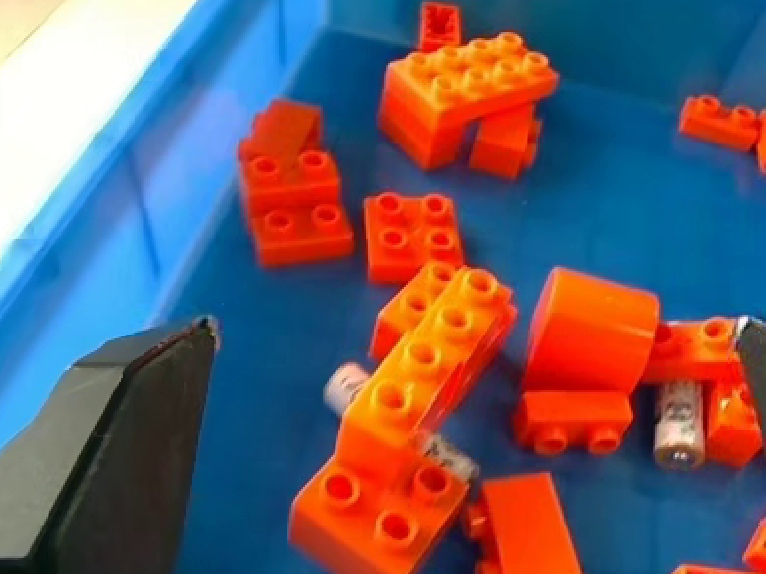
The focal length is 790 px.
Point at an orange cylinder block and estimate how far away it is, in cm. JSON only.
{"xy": [592, 333], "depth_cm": 20.7}
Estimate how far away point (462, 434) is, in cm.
21.4
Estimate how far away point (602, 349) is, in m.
0.209
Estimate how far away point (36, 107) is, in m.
0.270
